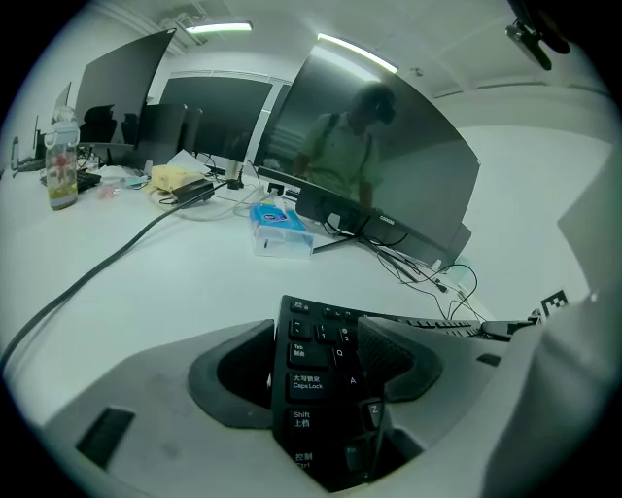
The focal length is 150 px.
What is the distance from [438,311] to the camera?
0.266m

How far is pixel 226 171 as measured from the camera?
1.932 ft

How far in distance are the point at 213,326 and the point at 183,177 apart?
361 millimetres

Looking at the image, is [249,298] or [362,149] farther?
[362,149]

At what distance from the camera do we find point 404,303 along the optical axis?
251 mm

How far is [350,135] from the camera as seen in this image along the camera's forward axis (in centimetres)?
24.5

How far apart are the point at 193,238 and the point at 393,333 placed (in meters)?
0.263

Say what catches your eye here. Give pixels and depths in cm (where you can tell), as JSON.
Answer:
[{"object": "dark monitor", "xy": [388, 165], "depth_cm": 27.7}, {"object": "keyboard", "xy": [316, 389]}]

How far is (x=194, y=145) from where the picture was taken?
0.442 metres

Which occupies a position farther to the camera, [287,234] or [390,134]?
[390,134]

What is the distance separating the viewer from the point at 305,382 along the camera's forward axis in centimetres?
6.5

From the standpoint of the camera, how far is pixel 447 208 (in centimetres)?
33.8

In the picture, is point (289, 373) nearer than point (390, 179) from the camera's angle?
Yes

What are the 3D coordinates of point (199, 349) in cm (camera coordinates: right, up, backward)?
(-4.5, -4.1, -4.2)

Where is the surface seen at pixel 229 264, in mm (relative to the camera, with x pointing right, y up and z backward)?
(-113, -23, -181)

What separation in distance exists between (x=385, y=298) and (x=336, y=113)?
0.365 meters

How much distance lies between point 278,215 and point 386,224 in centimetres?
24.9

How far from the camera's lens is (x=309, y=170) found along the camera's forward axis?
26.3 centimetres
